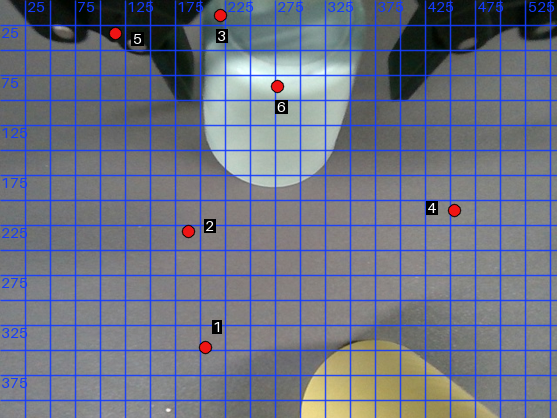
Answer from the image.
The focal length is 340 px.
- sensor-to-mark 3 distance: 11cm
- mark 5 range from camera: 10cm
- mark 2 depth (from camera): 18cm
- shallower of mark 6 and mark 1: mark 6
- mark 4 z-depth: 19cm
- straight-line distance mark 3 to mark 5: 3cm
